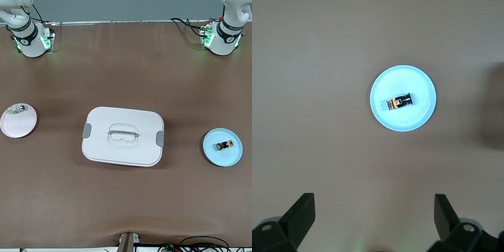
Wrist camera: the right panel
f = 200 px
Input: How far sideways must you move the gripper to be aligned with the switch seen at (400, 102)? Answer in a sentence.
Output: The side offset from the fingertips to the switch seen at (400, 102) works out to 4.4cm right.
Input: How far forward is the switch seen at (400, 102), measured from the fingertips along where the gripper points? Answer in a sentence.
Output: Along the gripper's pointing direction, the switch seen at (400, 102) lies ahead of the fingertips by 40.2cm.
